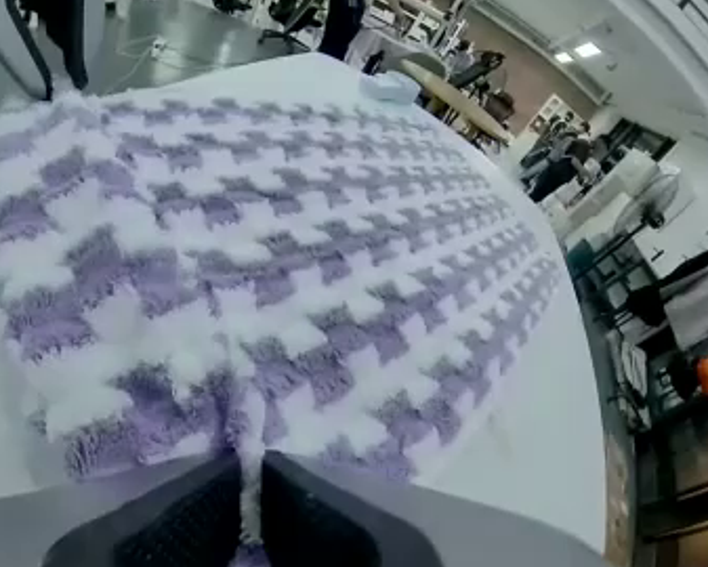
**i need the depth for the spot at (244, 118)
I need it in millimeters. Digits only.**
257

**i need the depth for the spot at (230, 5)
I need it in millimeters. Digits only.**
3587

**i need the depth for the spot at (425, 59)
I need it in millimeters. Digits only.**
1973

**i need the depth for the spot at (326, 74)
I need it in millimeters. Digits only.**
482

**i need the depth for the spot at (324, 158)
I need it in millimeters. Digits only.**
280

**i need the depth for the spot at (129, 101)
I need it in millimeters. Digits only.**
192

